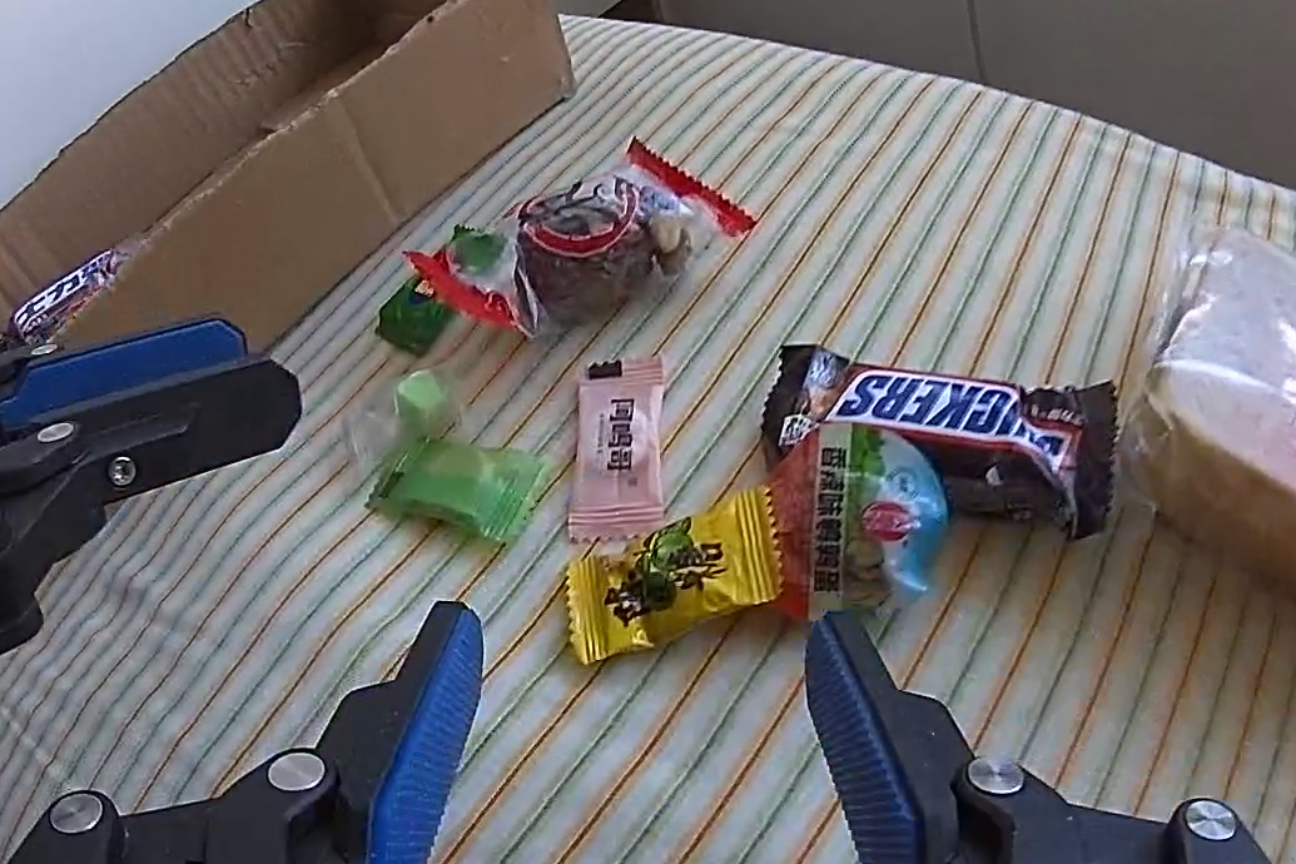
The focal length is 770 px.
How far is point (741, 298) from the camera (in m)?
0.206
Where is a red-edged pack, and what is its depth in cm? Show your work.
Pixel: (606, 239)
Edges: (557, 191), (616, 310)
Size in the image = √((616 - 557)² + (310 - 191)²) = 133 px
True size ≈ 3.6 cm
Depth = focal length × true size / size in the image = 770 × 3.6 / 133 = 20.8 cm
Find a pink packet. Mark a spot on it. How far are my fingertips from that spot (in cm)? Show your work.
Where the fingertips would meet: at (643, 642), depth ≈ 12.9 cm
Pink packet: at (620, 488), depth ≈ 17.7 cm
Forward = object depth - fingertip depth = 17.7 - 12.9 = 4.8 cm
Right of the fingertips ≈ -0.5 cm
Down from the fingertips ≈ -2.3 cm
Distance = √(forward² + right² + down²) = √(4.8² + (-0.5)² + (-2.3)²) = 5.3 cm
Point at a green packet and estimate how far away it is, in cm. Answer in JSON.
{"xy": [481, 488], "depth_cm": 18.1}
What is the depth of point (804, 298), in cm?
20.1
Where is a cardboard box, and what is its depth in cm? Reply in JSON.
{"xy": [266, 160], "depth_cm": 19.8}
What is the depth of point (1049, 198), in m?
0.205
